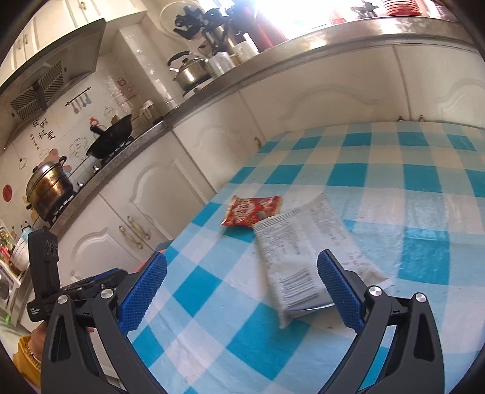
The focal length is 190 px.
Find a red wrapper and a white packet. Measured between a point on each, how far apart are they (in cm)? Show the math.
Red wrapper: at (253, 211), depth ~ 24.4 cm
White packet: at (299, 258), depth ~ 15.5 cm
Difference across the image ~ 5.2 cm
Depth difference = 24.4 - 15.5 = 8.9 cm
Straight-line distance = sqrt(difference across the image**2 + depth difference**2) = sqrt(5.2**2 + 8.9**2) = 10.3 cm
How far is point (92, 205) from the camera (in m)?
0.522
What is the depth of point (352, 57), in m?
0.234
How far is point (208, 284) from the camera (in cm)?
20.2
